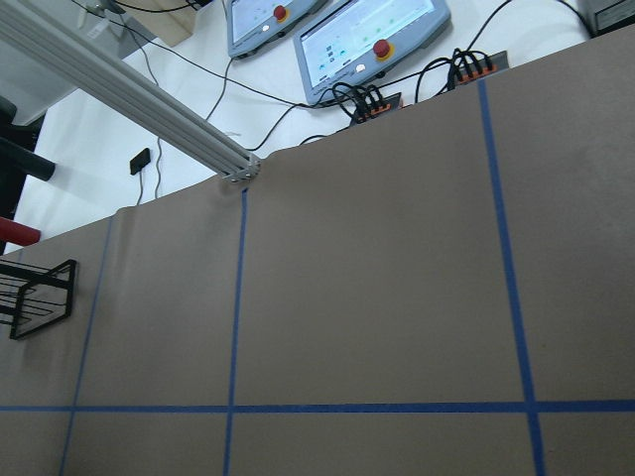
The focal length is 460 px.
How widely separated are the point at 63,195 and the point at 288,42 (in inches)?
34.62

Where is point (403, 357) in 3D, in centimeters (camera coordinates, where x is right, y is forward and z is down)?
(9.9, 52.9, 14.0)

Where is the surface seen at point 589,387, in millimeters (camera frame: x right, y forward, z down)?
(251, 420, 139)

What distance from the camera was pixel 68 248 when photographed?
42.22 inches

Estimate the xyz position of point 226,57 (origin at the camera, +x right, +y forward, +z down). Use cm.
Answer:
(-23.2, 116.5, -45.7)

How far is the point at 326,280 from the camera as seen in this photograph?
0.627 meters

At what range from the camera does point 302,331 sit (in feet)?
2.038

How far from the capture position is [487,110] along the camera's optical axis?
57.9 centimetres

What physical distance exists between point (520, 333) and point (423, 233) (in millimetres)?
164

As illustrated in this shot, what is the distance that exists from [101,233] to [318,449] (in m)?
0.715

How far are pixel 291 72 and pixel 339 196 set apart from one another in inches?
17.99

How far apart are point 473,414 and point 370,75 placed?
59.6 centimetres

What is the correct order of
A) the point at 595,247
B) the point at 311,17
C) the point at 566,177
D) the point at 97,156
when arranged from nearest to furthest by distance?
the point at 595,247, the point at 566,177, the point at 311,17, the point at 97,156

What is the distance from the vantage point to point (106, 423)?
0.785 meters

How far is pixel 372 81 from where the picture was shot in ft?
2.763

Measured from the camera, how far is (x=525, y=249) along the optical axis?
49.5 centimetres

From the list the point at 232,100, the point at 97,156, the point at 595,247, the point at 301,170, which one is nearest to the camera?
the point at 595,247

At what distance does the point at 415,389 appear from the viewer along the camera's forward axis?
1.672 feet

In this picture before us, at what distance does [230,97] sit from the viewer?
3.598 feet

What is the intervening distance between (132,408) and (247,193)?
406 mm

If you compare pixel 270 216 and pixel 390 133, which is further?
pixel 270 216

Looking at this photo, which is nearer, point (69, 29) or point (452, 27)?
point (69, 29)

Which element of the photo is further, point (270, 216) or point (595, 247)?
point (270, 216)
